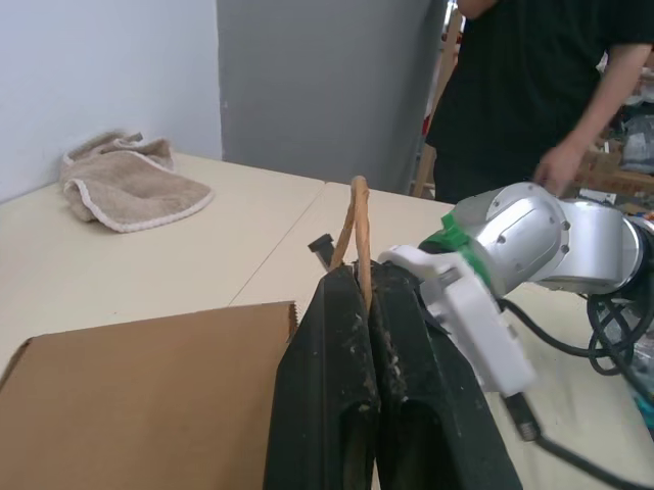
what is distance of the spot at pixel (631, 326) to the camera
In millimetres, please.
288
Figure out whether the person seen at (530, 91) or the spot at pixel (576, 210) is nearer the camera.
spot at pixel (576, 210)
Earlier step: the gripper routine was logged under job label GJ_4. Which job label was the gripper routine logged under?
The gripper routine was logged under job label GJ_4.
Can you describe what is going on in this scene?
A black gripper holds a thin tan loop above a pale tabletop, with a cardboard surface to the left and a folded cloth near the wall. Another robot arm with silver and white parts reaches in from the right. A person in dark clothes stands behind the table.
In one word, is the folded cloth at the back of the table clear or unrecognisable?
Clear
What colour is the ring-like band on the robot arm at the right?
Green
